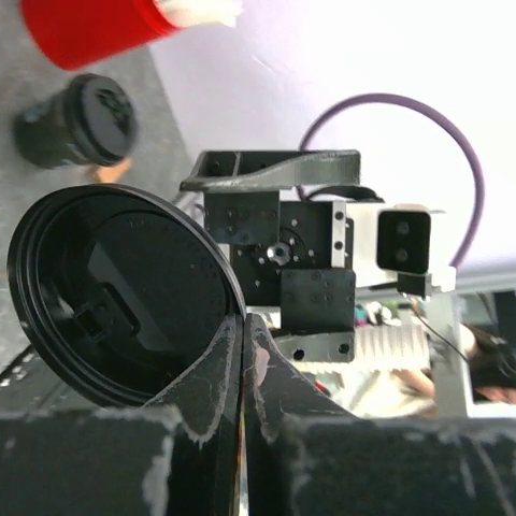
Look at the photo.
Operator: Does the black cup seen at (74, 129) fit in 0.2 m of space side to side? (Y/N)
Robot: Y
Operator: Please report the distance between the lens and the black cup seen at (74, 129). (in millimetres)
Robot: Approximately 422 mm.
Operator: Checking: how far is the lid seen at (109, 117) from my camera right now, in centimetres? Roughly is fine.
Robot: Around 45 cm.
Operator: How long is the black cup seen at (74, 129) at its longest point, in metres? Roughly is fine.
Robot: Best guess, 0.12 m.
